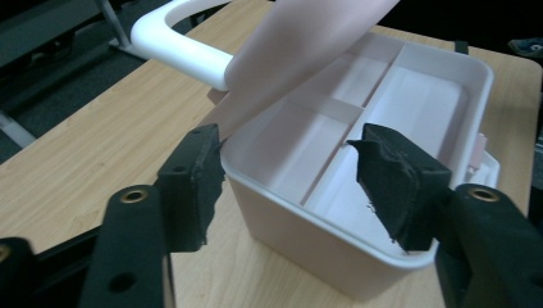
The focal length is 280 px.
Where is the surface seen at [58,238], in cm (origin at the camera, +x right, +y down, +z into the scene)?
(-24.1, 9.4, 31.1)

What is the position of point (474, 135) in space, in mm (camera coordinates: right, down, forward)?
(146, -14, 199)

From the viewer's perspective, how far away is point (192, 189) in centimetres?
7.8

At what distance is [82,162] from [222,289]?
0.265m

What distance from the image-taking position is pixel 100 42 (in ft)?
6.060

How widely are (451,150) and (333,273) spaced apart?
5.40 inches

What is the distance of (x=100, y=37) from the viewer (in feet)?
6.181

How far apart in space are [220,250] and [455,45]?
49.7 centimetres

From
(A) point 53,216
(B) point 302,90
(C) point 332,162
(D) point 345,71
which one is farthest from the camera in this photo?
(A) point 53,216

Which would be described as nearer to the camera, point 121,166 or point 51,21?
point 121,166

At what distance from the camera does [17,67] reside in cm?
165.2

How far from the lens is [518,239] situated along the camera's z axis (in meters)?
0.055

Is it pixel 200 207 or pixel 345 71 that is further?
pixel 345 71

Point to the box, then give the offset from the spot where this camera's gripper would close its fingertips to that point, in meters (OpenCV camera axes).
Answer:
(332, 231), offset (0.031, 0.050, 0.056)

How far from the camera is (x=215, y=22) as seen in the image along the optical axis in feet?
1.948

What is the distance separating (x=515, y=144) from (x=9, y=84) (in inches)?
89.67

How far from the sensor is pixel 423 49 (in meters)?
0.265

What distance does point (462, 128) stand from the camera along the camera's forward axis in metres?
0.224
